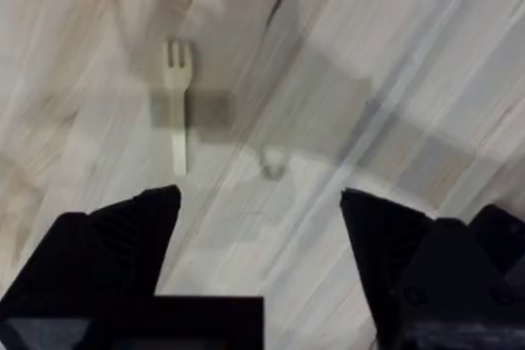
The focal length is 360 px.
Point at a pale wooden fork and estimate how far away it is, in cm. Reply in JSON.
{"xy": [177, 50], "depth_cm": 28.5}
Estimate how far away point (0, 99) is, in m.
0.294
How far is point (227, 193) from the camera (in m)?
0.335
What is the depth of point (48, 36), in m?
0.278
